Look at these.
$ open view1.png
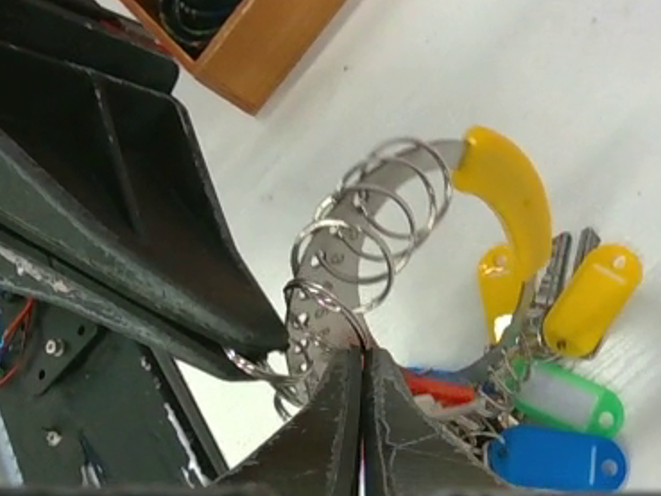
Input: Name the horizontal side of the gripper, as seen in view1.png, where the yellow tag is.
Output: Right
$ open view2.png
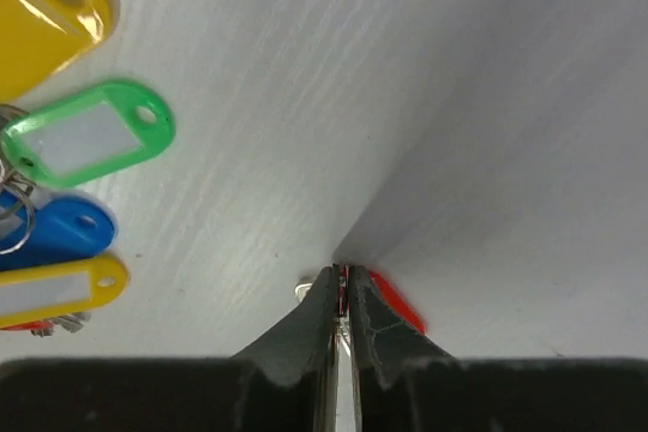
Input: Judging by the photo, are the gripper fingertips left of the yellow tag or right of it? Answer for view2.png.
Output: Right
